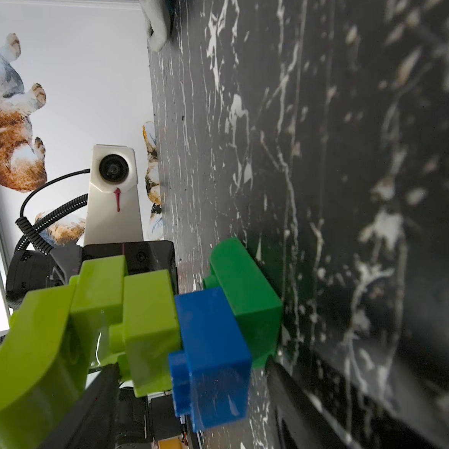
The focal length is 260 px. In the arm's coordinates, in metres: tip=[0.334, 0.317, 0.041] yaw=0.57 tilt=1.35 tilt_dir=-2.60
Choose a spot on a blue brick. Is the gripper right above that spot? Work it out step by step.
Blue brick: pixel (211, 354)
Spot straight below the gripper: (196, 376)
Gap right in the picture ≈ 0.007 m
Gap up in the picture ≈ 0.019 m
Picture right, in the arm's axes = (cos(yaw), sin(yaw)) = (cos(0.57), sin(0.57)) = (0.842, 0.540)
Picture up, in the arm's axes = (-sin(yaw), cos(yaw)) = (-0.540, 0.842)
Move = gap right × picture right + gap up × picture up = 0.007 × (0.842, 0.540) + 0.019 × (-0.540, 0.842) = (-0.004, 0.020) m
New position = tip + move = (0.334, 0.317) + (-0.004, 0.020) = (0.330, 0.337) m
Length of the move = √((-0.004)² + 0.020²) = 0.02040 m
Lined up (within 0.02 m)? 0.02040 ≥ 0.02, so no
